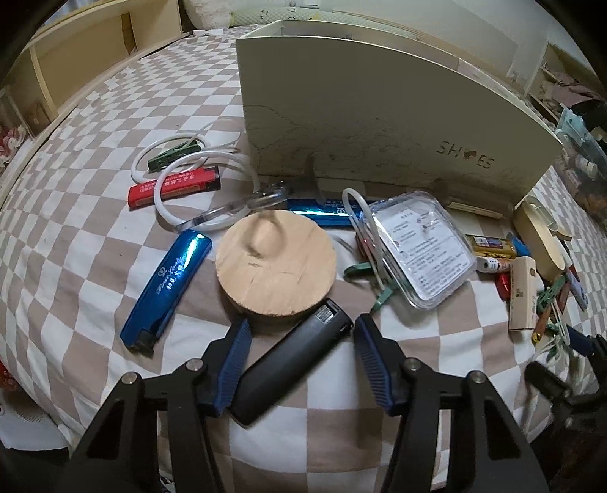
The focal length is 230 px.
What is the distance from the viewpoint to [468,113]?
0.12m

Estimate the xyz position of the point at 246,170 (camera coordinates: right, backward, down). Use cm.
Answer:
(-4.5, -17.9, -7.4)

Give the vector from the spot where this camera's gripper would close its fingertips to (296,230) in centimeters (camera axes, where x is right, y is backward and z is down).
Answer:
(-0.3, -1.3, -5.3)

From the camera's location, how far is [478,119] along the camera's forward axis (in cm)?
11.7

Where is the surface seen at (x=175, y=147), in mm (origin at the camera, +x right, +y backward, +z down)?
(-126, -190, -113)

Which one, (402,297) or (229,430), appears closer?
(229,430)

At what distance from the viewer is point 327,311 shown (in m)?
0.12

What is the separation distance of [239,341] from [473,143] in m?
0.23

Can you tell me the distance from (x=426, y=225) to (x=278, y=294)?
114 mm

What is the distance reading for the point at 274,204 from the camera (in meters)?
0.16

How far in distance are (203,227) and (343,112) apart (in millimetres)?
126

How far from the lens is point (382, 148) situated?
162 millimetres

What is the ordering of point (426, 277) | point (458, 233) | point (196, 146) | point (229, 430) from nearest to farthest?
1. point (229, 430)
2. point (426, 277)
3. point (458, 233)
4. point (196, 146)

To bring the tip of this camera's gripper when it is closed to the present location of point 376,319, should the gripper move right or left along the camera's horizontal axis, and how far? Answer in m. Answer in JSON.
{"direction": "right", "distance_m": 0.045}

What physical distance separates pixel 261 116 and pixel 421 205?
13.4cm

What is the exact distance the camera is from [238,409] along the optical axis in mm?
93

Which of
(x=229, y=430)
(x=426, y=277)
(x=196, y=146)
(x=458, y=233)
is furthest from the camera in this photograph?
(x=196, y=146)

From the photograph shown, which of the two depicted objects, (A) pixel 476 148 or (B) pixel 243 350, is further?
(A) pixel 476 148

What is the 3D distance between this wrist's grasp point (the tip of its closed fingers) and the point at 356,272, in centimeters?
4.4

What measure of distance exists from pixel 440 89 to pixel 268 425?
0.23 m

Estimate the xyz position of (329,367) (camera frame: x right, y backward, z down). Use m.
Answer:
(0.015, -0.115, 0.058)

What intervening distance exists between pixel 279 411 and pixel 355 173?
0.18 metres

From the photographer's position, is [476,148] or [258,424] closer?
[258,424]

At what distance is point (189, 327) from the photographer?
117mm

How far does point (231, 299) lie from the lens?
121mm

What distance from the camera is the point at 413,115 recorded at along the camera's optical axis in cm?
13.0

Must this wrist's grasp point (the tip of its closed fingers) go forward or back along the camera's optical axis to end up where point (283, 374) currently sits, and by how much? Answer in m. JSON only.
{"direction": "back", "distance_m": 0.024}
